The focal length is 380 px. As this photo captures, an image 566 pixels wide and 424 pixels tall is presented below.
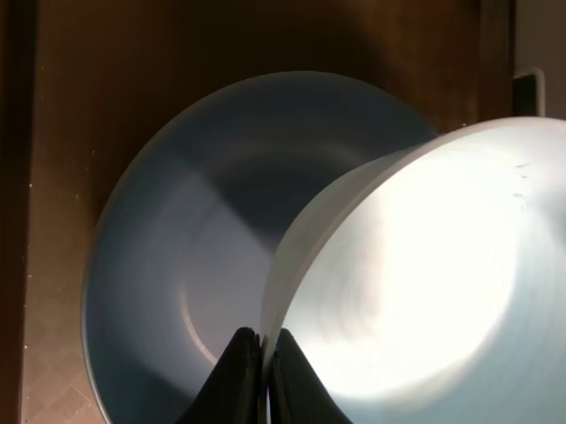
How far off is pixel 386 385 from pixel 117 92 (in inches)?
6.95

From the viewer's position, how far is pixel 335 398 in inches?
5.25

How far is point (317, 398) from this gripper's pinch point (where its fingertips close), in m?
0.037

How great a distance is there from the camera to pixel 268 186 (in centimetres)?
21.1

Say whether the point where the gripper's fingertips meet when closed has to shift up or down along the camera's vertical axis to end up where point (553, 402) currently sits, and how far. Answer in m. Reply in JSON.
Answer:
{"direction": "down", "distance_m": 0.028}

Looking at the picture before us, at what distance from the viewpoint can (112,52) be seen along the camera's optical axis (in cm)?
18.4

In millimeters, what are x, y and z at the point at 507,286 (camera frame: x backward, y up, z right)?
(-140, -27, 79)

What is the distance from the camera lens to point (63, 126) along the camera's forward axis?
175 mm

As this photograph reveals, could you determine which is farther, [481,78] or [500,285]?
[481,78]

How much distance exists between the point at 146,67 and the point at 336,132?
0.103 metres

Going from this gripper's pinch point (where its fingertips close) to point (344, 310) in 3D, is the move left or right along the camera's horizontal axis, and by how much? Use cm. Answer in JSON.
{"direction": "right", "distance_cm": 2.8}

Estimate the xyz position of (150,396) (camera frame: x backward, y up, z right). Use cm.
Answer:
(-16.9, -8.4, -6.0)

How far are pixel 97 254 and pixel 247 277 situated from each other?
8.7 centimetres

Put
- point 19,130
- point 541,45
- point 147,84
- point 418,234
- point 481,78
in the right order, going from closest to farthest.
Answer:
point 418,234 < point 19,130 < point 147,84 < point 541,45 < point 481,78

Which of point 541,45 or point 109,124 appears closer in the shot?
point 109,124

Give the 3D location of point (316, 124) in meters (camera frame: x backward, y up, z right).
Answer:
(-0.198, 0.045, 0.017)

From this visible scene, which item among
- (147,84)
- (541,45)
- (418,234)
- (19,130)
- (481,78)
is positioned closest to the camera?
(418,234)

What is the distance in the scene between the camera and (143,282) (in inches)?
6.92

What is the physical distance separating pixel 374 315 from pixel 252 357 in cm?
7.0

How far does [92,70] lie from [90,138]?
0.034m

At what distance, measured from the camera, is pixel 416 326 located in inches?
5.56

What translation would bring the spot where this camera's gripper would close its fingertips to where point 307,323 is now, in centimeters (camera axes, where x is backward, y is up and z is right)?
(-3.3, -0.3, 1.5)

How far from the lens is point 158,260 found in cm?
18.3

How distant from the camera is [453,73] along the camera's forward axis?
0.268 m

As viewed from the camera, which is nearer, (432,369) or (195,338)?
(432,369)

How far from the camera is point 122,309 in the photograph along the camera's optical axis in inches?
6.37

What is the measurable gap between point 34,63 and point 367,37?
18.7cm
